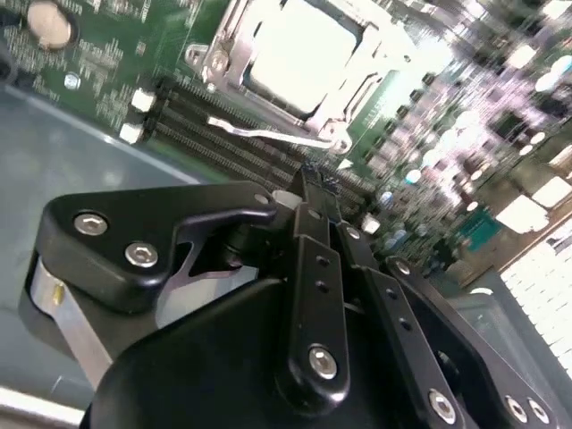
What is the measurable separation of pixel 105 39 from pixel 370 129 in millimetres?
148

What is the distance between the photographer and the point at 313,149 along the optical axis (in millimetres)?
209

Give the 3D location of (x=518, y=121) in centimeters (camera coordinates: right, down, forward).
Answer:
(12.9, -5.0, 19.4)

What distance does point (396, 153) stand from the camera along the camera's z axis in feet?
0.67

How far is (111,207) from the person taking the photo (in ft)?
0.26

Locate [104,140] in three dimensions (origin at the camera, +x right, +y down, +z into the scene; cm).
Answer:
(-10.2, -4.1, 19.9)

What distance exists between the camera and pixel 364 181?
220 mm

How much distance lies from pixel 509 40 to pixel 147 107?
0.18m

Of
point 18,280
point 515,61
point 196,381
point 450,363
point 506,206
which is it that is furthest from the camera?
point 506,206

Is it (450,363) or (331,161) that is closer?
(450,363)

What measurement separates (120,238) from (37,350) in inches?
2.40

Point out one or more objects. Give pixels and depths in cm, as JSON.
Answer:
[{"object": "cpu", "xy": [298, 48], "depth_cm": 17.2}, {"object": "circuit board", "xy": [482, 134], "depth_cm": 20.2}]

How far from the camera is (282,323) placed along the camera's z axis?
0.07 metres

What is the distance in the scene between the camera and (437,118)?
0.646 feet

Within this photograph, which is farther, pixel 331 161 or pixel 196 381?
pixel 331 161

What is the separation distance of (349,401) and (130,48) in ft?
0.62

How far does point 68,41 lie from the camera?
175 millimetres

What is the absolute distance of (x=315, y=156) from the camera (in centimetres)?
21.1
